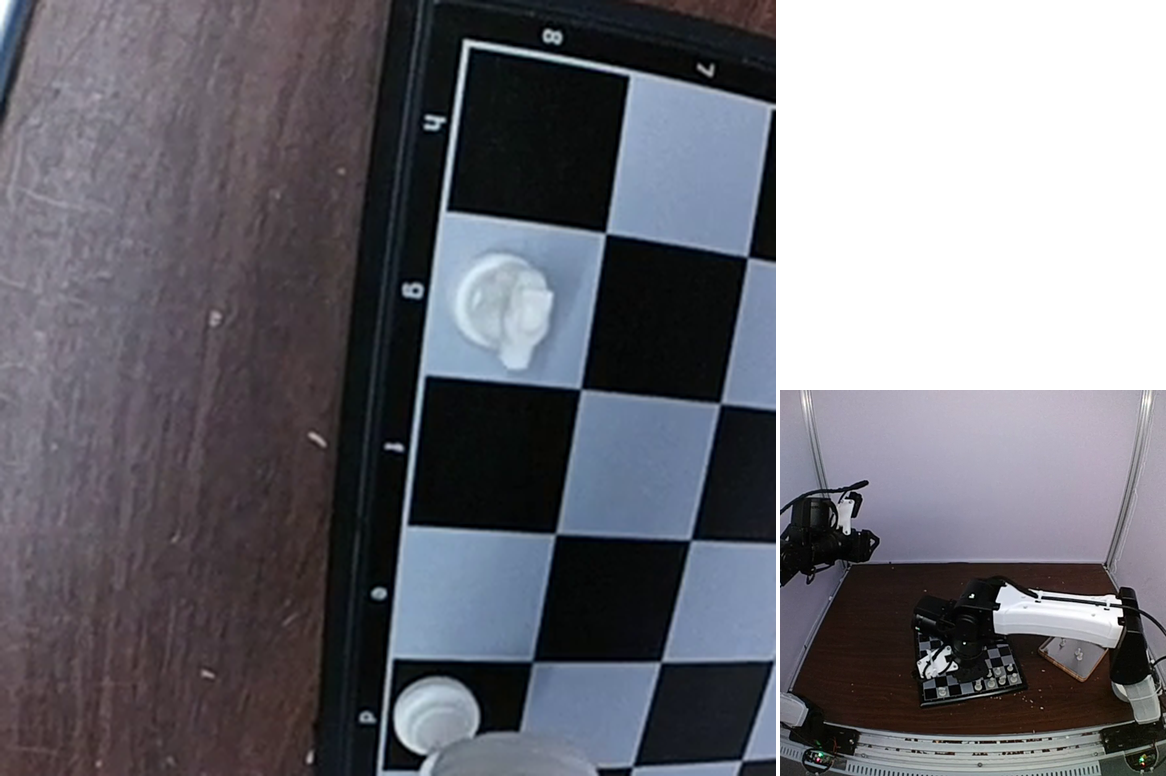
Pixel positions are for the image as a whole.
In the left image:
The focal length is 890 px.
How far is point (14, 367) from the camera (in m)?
0.17
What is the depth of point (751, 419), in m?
0.19
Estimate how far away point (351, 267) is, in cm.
17.6
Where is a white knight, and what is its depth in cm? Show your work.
Location: (505, 307)
Edge pixels: (476, 347), (536, 267)
Span in the image = √((536 − 476)² + (347 − 267)²) = 100 px
Real span ≈ 1.9 cm
Distance = focal length × real span ÷ span in the image = 890 × 1.9 ÷ 100 = 16.9 cm
